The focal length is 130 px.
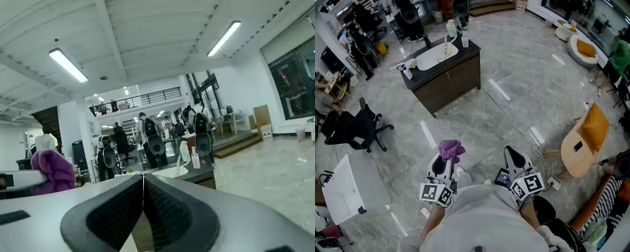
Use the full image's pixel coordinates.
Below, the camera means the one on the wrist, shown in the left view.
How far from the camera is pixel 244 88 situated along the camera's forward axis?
154.95 inches

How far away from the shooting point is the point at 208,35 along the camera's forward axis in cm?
239.9

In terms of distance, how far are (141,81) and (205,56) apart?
213.6 centimetres

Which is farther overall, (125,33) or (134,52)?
(134,52)

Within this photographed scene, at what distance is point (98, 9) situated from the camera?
105.6 centimetres

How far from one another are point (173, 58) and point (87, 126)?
3.070 metres

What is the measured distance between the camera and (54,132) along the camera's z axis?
4.075 metres

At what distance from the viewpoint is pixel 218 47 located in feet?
7.981

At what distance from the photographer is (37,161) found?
6.50 inches

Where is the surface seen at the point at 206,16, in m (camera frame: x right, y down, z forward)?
(0.962, -1.970, 1.836)

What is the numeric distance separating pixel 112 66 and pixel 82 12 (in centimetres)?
164.2

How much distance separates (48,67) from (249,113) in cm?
585.5

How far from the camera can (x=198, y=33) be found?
2327mm

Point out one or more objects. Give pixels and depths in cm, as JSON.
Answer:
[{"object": "cloth", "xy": [52, 171], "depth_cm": 17.6}]

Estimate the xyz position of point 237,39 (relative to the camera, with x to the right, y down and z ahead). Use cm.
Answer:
(228.9, -229.4, 282.7)

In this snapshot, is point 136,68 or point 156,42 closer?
point 156,42

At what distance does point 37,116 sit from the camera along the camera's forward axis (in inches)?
140.14

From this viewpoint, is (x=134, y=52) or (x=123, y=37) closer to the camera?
(x=123, y=37)
